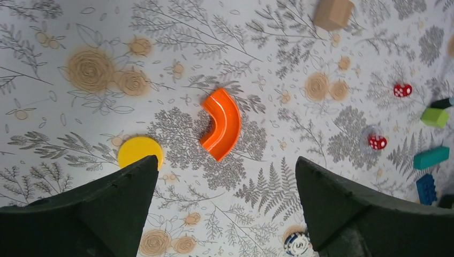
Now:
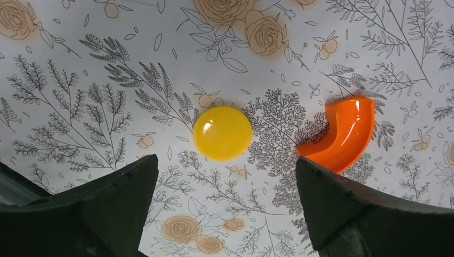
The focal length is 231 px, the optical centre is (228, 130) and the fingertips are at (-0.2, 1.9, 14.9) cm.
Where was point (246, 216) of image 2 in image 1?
[197, 207]
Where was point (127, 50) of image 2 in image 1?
[45, 134]
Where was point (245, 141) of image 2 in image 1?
[160, 154]
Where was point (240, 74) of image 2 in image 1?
[130, 113]
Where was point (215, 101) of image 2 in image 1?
[124, 138]
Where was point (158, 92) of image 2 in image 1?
[81, 151]
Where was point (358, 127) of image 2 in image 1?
[227, 110]
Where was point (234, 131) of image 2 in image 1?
[148, 151]
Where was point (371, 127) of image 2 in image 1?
[236, 105]
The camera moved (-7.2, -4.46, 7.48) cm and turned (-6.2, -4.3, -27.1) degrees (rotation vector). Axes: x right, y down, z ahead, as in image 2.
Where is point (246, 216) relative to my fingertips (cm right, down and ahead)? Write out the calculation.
Match in image 1: (197, 207)
Lens distortion: small
Without the rotation = (197, 207) rotated by (6.2, 4.3, 27.1) degrees = (190, 163)
Shift in x = 190 - 246 = -56 px
Pixels from centre = 190 - 228 = -38 px
Depth = (focal length · move right - pixels from centre · move ahead) / shift = (231 · (-7.2) - (-38) · 7.48) / (-56) = (-1663.2 - (-284.24)) / (-56) = -1378.96 / (-56) = 24.6 cm
Right of the camera = (x - centre x) · depth / focal length = (246 - 228) · 24.6 / 231 = 1.9 cm
Down from the camera = (y - centre y) · depth / focal length = (216 - 130) · 24.6 / 231 = 9.2 cm
Offset = (right, down, depth) - fingertips = (1.9, 9.2, 24.6) - (-0.2, 1.9, 14.9) = (2.1, 7.3, 9.7) cm
Between the fingers? no
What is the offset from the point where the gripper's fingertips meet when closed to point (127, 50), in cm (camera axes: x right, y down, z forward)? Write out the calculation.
Match in image 1: (45, 134)
Lens distortion: small
Without the rotation = (45, 134) rotated by (6.2, 4.3, 27.1) degrees = (90, 33)
Shift in x = 90 - 127 = -37 px
Pixels from centre = 90 - 228 = -138 px
Depth = (focal length · move right - pixels from centre · move ahead) / shift = (231 · (-7.2) - (-138) · 7.48) / (-37) = (-1663.2 - (-1032.24)) / (-37) = -630.96 / (-37) = 17.1 cm
Right of the camera = (x - centre x) · depth / focal length = (127 - 228) · 17.1 / 231 = -7.5 cm
Down from the camera = (y - centre y) · depth / focal length = (50 - 130) · 17.1 / 231 = -5.9 cm
Offset = (right, down, depth) - fingertips = (-7.5, -5.9, 17.1) - (-0.2, 1.9, 14.9) = (-7.3, -7.8, 2.2) cm
Between the fingers? no
